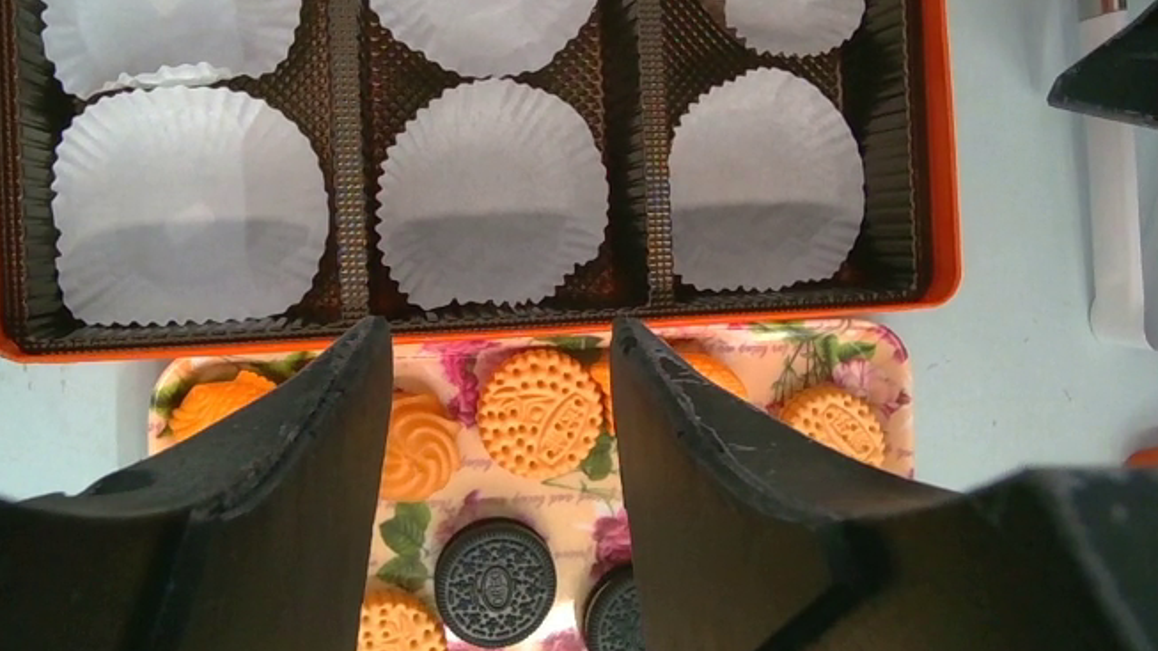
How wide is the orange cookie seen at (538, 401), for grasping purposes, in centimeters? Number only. 4.7
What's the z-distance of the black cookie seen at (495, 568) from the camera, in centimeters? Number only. 28.5
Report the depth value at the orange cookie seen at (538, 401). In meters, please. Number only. 0.290
